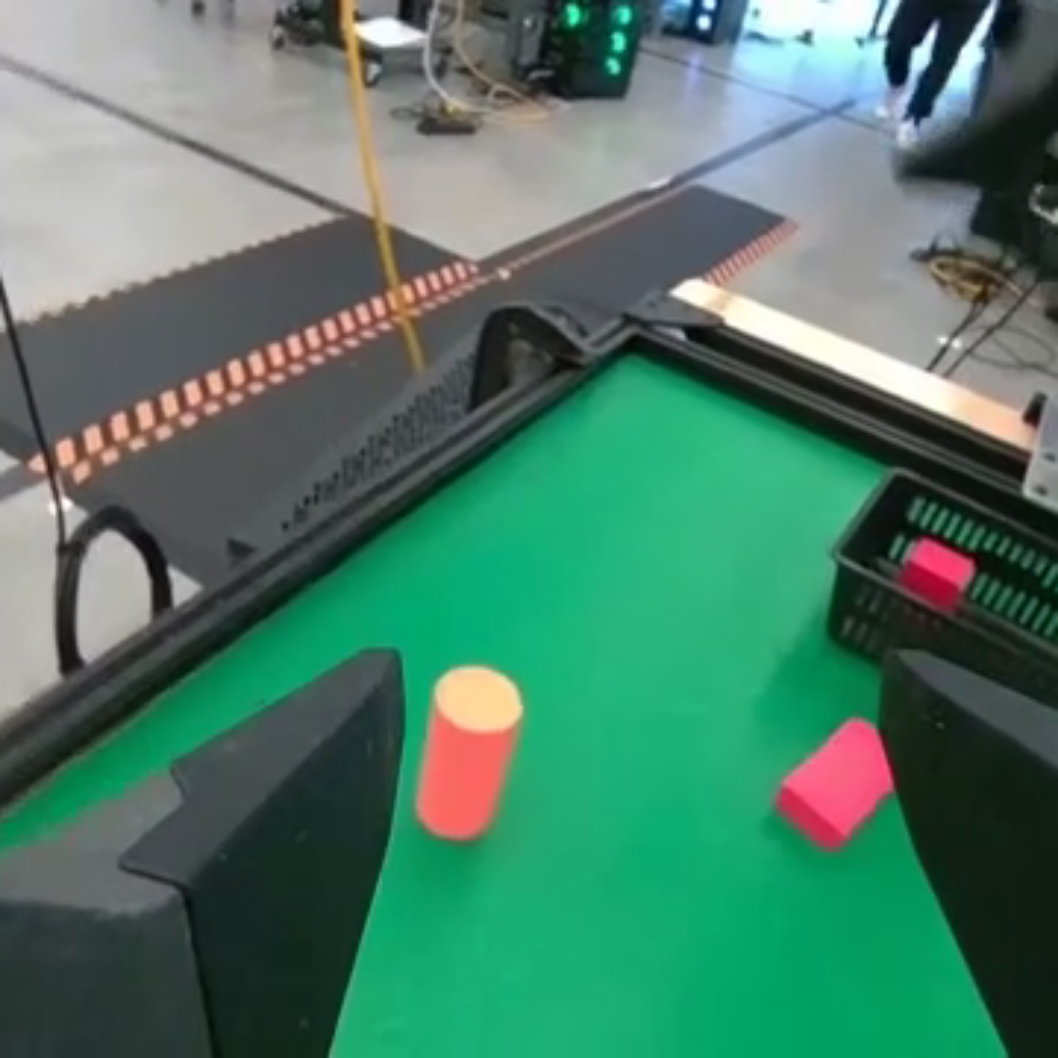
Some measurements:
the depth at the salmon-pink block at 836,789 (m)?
0.386 m.

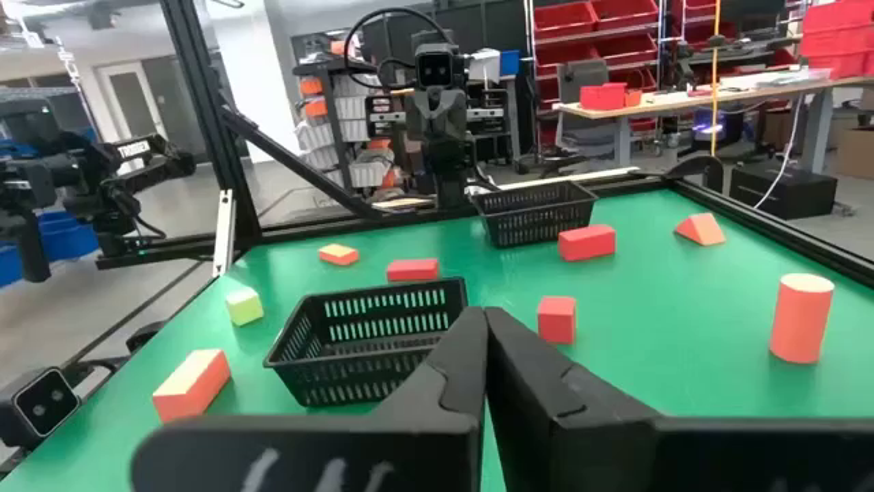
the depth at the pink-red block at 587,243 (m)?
0.524 m.

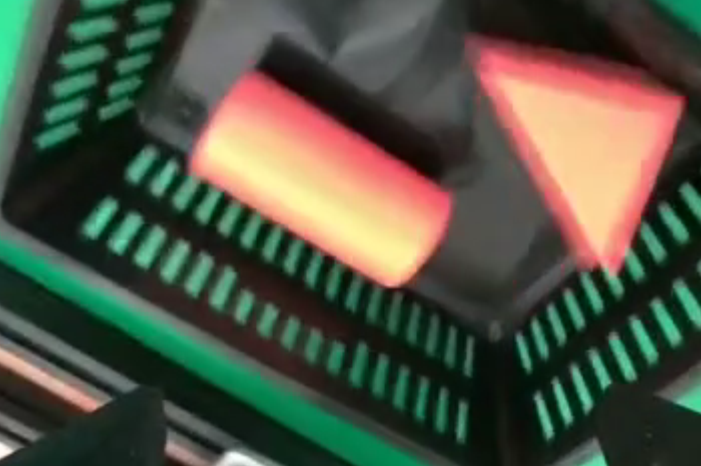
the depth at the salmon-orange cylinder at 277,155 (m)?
0.153 m.

